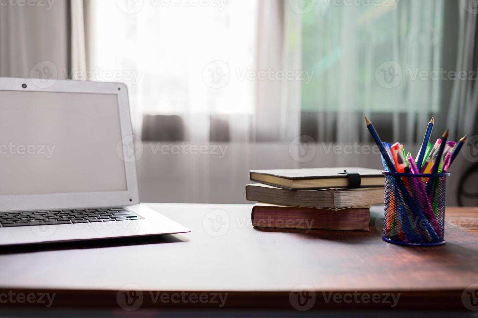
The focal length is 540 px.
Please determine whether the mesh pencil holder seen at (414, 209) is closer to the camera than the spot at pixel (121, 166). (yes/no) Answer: Yes.
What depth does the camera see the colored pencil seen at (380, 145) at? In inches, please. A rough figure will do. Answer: 30 in.
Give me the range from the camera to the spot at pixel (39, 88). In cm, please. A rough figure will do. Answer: 96 cm.
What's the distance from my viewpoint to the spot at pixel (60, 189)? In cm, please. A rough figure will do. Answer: 95 cm.
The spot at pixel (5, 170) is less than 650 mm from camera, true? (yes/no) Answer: No.
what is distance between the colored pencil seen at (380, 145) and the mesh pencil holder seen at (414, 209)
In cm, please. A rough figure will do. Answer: 10 cm.
